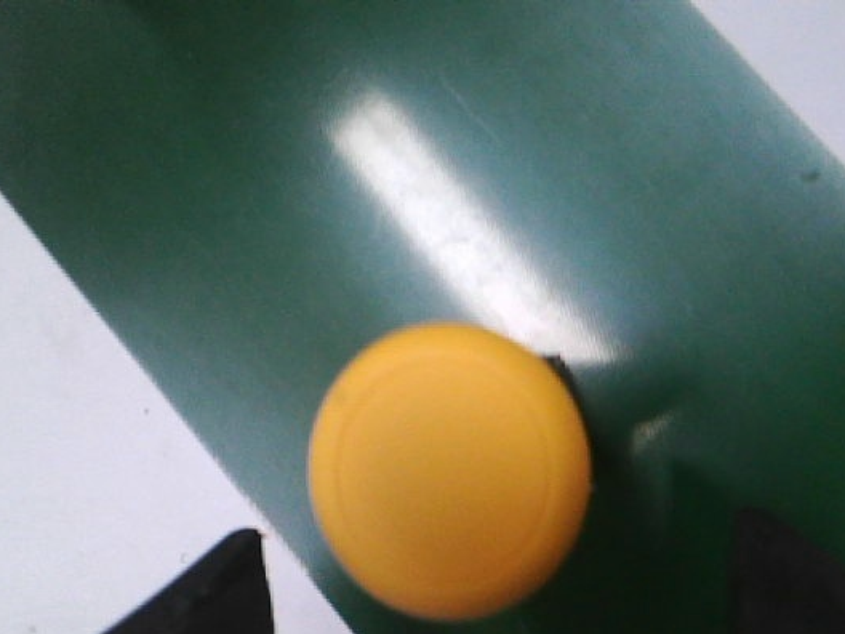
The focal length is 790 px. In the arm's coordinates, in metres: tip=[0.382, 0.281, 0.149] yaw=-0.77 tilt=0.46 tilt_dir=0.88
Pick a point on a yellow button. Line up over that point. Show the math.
Yellow button: at (448, 457)
Spot straight below the gripper: (511, 581)
Gap right in the picture ≈ -0.010 m
Gap up in the picture ≈ 0.019 m
Picture right, in the arm's axes = (cos(yaw), sin(yaw)) = (cos(-0.77), sin(-0.77)) = (0.718, -0.696)
Picture up, in the arm's axes = (-sin(yaw), cos(yaw)) = (0.696, 0.718)
Move = gap right × picture right + gap up × picture up = -0.010 × (0.718, -0.696) + 0.019 × (0.696, 0.718) = (0.006, 0.021) m
Target = tip + move = (0.382, 0.281) + (0.006, 0.021) = (0.388, 0.302) m
Length of the move = √(0.006² + 0.021²) = 0.022 m
Lined up to begin with (within 0.02 m)? 0.022 ≥ 0.02, so no
